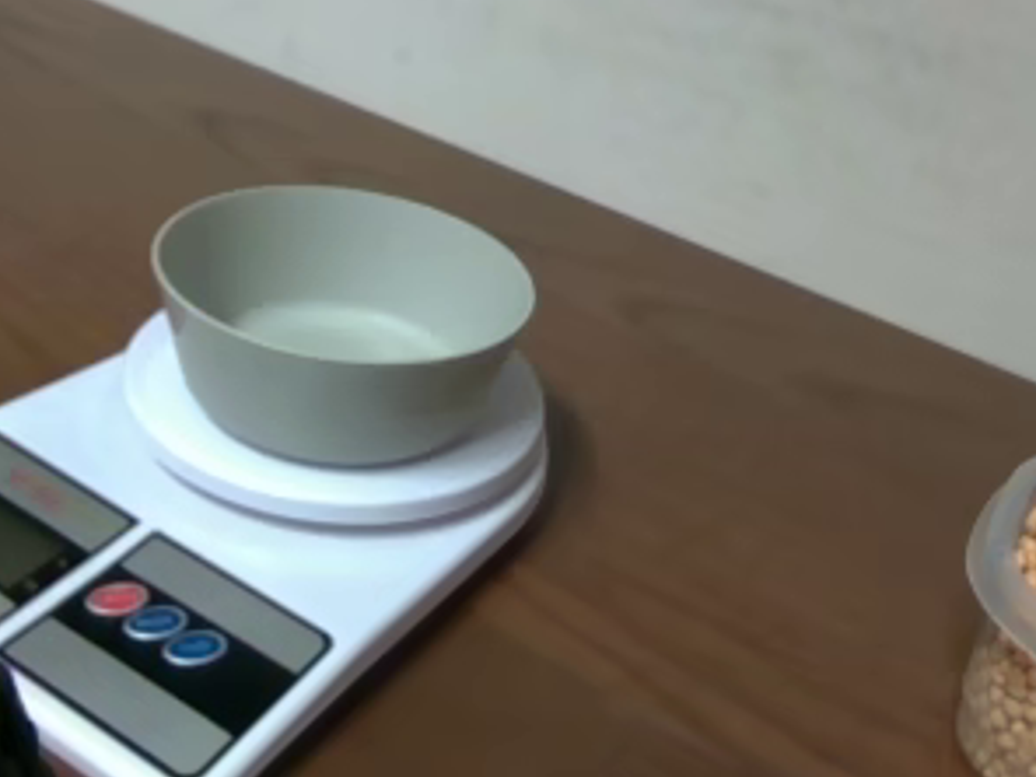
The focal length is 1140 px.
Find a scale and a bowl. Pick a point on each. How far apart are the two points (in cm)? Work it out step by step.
Scale: pixel (190, 575), depth ~ 32.1 cm
Bowl: pixel (344, 302), depth ~ 41.5 cm
Difference in the image plane ~ 8.6 cm
Depth difference = 41.5 - 32.1 = 9.4 cm
Distance = sqrt(difference in the image plane**2 + depth difference**2) = sqrt(8.6**2 + 9.4**2) = 12.7 cm
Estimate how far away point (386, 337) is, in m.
0.408
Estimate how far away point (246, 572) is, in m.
0.325
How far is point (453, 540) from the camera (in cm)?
35.4
